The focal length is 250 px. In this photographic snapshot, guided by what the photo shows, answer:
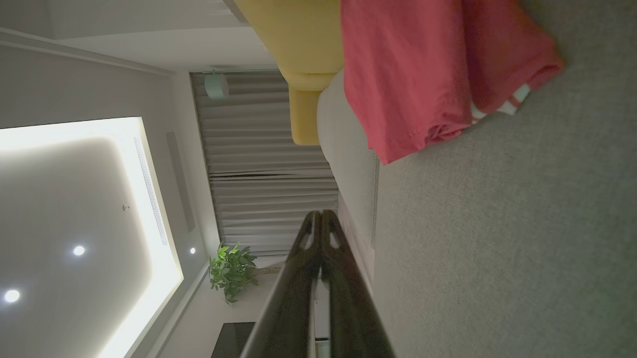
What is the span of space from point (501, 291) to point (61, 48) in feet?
8.889

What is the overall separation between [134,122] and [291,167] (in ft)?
6.565

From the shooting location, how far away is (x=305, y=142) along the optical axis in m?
2.804

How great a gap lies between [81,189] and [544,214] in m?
2.989

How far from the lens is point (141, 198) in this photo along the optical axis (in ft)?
9.425

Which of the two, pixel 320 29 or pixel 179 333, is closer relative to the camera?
pixel 320 29

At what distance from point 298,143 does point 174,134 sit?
1856 mm

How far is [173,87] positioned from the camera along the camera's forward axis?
3272mm

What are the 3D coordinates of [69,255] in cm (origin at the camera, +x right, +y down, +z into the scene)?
(-210.8, 48.4, 198.0)

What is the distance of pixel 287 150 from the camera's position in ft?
12.071

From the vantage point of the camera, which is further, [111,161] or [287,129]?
[287,129]

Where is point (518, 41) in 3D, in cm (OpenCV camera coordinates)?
(9.3, -7.3, 10.9)

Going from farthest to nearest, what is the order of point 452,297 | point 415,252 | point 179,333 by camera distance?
point 179,333, point 415,252, point 452,297

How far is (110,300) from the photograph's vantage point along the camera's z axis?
238.8cm

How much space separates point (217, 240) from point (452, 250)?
4387 mm

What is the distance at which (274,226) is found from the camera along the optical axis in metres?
4.119

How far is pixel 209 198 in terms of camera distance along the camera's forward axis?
385.1 cm

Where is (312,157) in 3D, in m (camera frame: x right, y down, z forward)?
(-0.093, -0.622, 3.728)

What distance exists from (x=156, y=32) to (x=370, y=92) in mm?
1981

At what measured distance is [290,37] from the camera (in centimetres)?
68.3

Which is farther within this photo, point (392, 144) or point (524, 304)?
point (392, 144)

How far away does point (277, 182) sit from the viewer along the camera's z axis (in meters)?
3.852

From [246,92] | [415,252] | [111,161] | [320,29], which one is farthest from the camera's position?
[246,92]
